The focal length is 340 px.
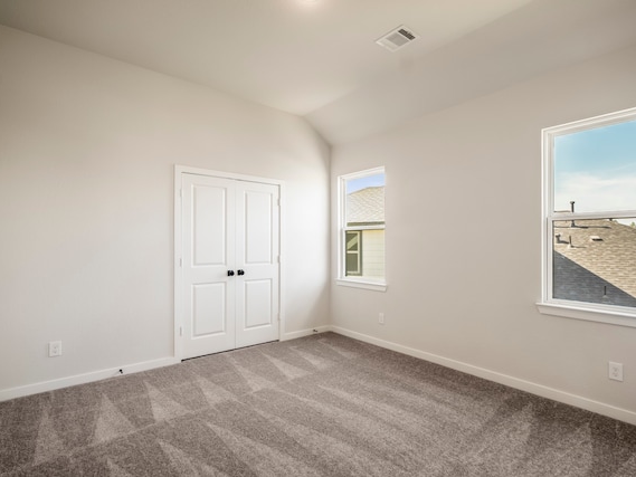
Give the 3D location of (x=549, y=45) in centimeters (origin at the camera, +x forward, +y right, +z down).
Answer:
(258, 180, -150)

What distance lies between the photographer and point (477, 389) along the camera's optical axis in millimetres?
2939

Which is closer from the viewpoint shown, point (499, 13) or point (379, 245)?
point (499, 13)

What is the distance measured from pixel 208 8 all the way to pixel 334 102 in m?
1.94

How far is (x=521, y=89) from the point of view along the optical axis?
9.69 feet

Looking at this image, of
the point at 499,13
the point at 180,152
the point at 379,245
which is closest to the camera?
the point at 499,13

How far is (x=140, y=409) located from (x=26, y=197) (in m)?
2.00

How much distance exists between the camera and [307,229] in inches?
190

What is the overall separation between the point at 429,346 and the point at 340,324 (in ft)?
4.82

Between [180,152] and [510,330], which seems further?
[180,152]

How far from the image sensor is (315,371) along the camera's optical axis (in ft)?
11.2

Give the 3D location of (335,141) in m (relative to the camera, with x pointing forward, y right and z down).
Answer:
(4.88, 0.26, -1.39)

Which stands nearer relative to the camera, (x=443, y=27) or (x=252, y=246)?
(x=443, y=27)

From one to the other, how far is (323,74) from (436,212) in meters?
1.88

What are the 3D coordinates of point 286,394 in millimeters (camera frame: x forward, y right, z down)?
(2909, -259, 1322)

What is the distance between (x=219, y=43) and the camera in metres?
3.04

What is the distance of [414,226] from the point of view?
12.7 feet

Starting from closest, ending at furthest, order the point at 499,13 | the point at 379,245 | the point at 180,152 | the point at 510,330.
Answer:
1. the point at 499,13
2. the point at 510,330
3. the point at 180,152
4. the point at 379,245

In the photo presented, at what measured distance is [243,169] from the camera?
13.8 feet

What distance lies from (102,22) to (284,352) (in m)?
3.55

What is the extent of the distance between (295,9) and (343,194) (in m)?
2.71

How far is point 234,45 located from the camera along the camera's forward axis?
10.0 feet

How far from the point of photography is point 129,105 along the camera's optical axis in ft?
11.3
